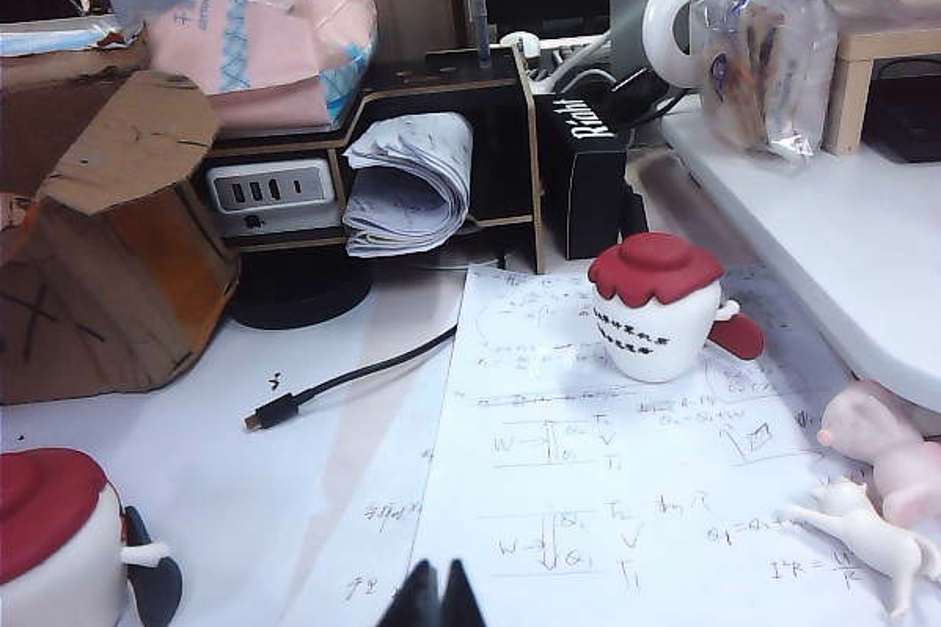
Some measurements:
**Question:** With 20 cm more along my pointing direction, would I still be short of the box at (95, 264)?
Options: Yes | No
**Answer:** Yes

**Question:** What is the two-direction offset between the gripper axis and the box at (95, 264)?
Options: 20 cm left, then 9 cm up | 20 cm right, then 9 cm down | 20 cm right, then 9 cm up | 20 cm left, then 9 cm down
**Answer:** 20 cm left, then 9 cm down

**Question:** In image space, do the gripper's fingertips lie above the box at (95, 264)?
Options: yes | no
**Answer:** no

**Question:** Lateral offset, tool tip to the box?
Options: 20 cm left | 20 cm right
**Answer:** 20 cm left

